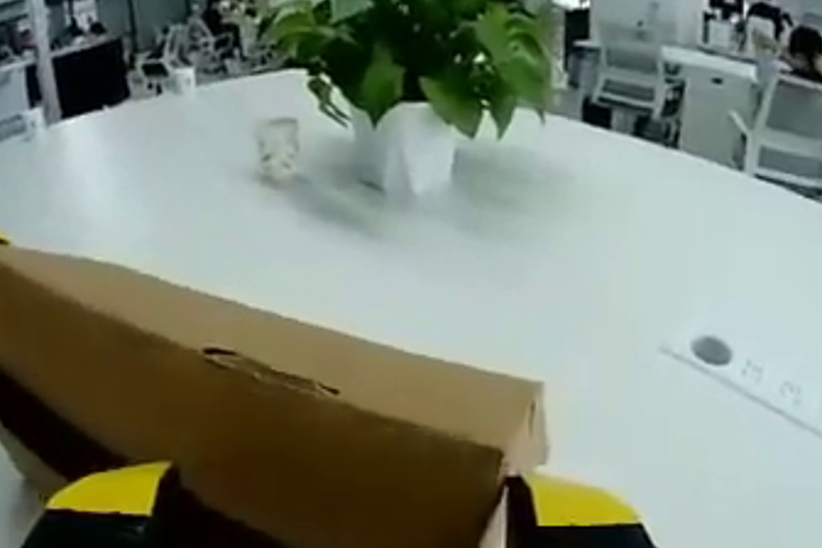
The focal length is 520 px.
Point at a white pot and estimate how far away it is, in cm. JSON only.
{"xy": [404, 155], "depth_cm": 66.5}
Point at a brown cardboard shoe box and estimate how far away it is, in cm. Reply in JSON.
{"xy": [355, 456], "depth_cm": 10.4}
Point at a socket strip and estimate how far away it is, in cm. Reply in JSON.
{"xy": [764, 377], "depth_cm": 31.3}
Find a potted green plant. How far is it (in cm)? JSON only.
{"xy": [426, 57], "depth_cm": 58.3}
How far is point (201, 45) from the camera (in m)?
5.096
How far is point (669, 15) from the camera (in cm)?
407.7
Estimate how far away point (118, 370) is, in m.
0.140
